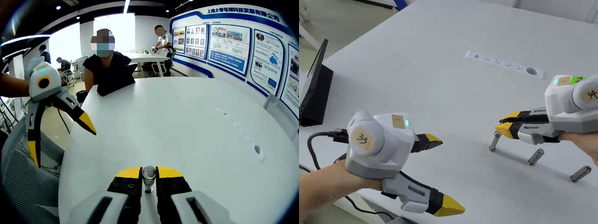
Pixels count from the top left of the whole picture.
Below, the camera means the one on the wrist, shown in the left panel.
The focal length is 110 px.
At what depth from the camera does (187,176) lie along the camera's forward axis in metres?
0.18

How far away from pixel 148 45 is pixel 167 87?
13.412 feet

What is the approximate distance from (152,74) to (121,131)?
233.6 centimetres

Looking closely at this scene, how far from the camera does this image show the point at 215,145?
0.803 feet

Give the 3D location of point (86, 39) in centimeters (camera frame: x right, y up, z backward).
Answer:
(-251.6, 295.2, -295.6)

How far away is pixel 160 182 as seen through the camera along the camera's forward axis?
2.74 inches

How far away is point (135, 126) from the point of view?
0.31 metres

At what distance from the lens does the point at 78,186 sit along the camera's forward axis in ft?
0.48

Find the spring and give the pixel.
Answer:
(148, 178)

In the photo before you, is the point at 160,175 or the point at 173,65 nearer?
the point at 160,175

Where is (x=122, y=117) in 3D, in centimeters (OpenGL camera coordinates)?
(-8.9, -2.0, -34.3)

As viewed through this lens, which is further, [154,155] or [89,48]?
[89,48]

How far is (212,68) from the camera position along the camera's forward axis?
2154 millimetres

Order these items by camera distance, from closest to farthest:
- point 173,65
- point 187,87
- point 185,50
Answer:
point 187,87, point 185,50, point 173,65

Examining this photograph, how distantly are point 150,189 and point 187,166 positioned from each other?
9.8 cm

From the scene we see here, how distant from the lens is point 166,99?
449mm

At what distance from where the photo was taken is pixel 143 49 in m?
3.10

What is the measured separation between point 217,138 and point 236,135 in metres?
0.10
